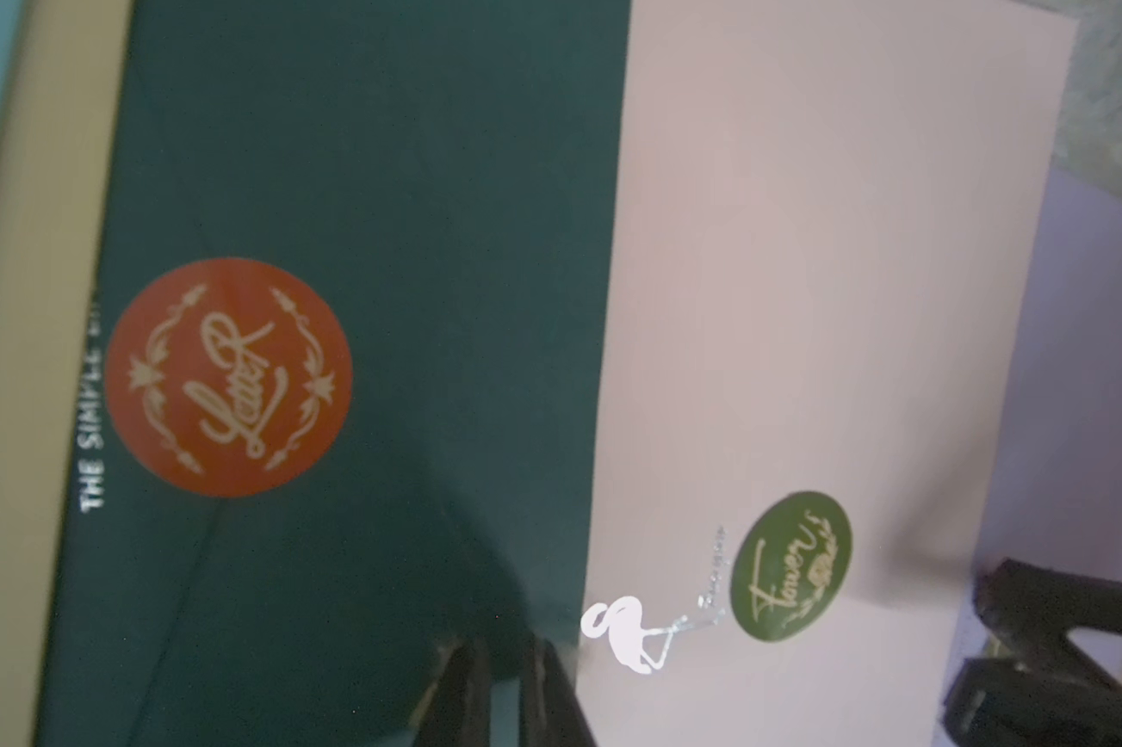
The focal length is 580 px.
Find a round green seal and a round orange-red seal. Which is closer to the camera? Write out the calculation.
Round green seal: at (789, 568), depth ≈ 11.6 cm
Round orange-red seal: at (228, 378), depth ≈ 7.4 cm
Depths: 7.4 < 11.6
Answer: round orange-red seal
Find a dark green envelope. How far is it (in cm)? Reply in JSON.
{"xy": [330, 104], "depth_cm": 7.5}
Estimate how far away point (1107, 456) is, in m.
0.147
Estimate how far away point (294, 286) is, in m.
0.076
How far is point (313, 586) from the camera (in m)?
0.081
